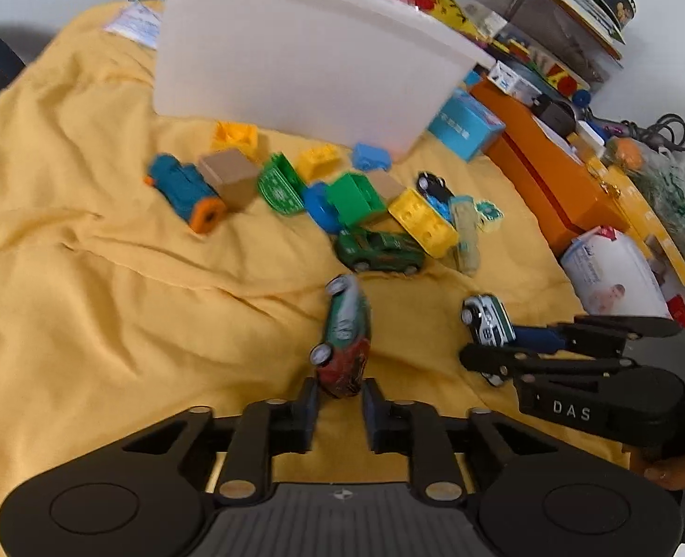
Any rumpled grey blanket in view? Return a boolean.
False

